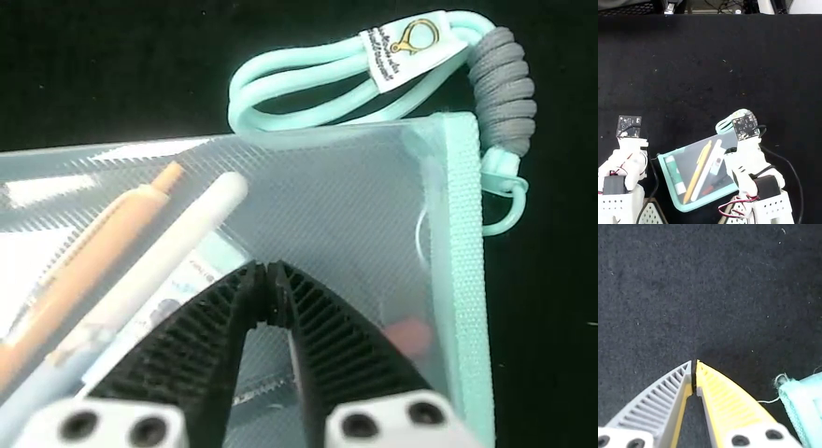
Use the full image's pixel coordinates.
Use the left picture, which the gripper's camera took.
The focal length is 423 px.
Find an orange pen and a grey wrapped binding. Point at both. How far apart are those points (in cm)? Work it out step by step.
Orange pen: at (84, 271), depth ≈ 13.8 cm
Grey wrapped binding: at (505, 79), depth ≈ 13.4 cm
Gap in the image plane ≈ 14.7 cm
Depth gap = 13.8 - 13.4 = 0.4 cm
Total distance = √(gap in the image plane² + depth gap²) = √(14.7² + 0.4²) = 14.7 cm
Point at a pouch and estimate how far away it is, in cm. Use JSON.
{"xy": [464, 280], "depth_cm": 13.3}
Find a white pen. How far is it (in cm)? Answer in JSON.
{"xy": [159, 261], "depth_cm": 13.9}
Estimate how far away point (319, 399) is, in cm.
8.3
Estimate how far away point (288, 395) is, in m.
0.14
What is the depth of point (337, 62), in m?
0.14
